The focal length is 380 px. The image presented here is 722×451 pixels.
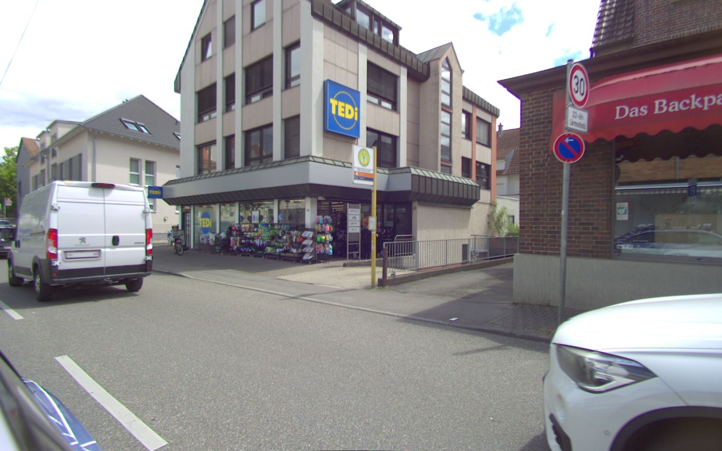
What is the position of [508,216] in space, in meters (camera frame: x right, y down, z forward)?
(11.41, -0.59, 27.94)

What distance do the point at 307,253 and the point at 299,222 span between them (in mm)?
2447

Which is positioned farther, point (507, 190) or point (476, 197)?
point (507, 190)

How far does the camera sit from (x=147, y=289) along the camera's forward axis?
28.8 ft

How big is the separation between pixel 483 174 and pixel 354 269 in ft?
59.0

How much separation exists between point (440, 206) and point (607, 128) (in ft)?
43.1

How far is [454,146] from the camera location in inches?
872

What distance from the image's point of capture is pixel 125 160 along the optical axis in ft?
95.8

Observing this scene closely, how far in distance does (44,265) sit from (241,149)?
12141mm

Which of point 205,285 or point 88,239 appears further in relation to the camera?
point 205,285

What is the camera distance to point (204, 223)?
68.8ft

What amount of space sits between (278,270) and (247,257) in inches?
179

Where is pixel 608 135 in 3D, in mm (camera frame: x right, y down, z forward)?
(3604, -1225, 5344)

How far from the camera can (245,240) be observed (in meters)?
17.3

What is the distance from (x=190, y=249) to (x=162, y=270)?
14.8m

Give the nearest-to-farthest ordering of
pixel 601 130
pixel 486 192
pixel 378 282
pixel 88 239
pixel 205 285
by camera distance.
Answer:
pixel 601 130
pixel 88 239
pixel 378 282
pixel 205 285
pixel 486 192

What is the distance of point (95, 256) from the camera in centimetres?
754

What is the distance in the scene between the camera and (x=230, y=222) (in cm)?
1934

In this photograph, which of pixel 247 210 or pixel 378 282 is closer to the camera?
pixel 378 282

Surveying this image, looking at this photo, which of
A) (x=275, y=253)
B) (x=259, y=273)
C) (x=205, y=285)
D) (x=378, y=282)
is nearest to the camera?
(x=378, y=282)

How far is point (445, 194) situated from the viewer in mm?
18221

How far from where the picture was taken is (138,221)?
8.10m

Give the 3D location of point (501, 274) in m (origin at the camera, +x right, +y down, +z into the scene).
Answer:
(4.84, 1.60, 12.44)
